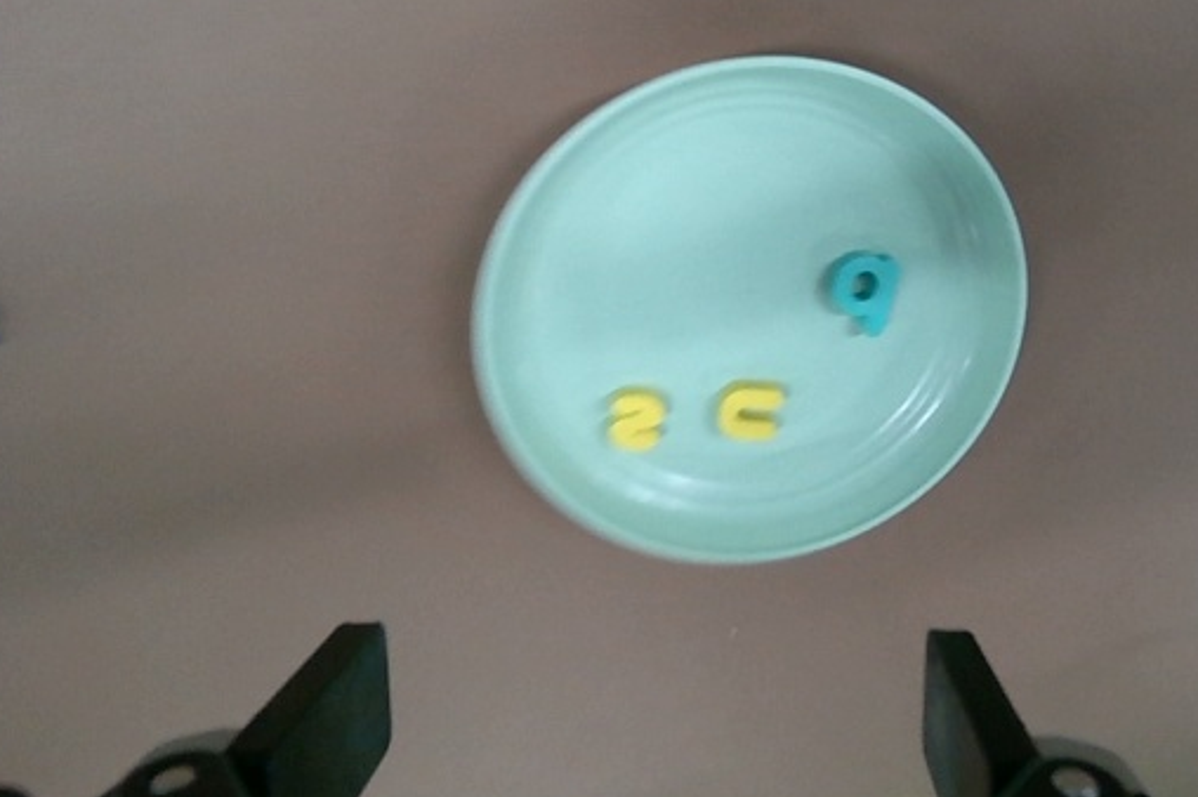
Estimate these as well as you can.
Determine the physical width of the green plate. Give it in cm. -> 19.9 cm
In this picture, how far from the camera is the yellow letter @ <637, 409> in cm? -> 35.4 cm
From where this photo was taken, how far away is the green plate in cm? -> 35.8 cm
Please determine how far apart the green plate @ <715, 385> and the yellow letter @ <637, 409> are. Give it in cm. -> 3.2 cm
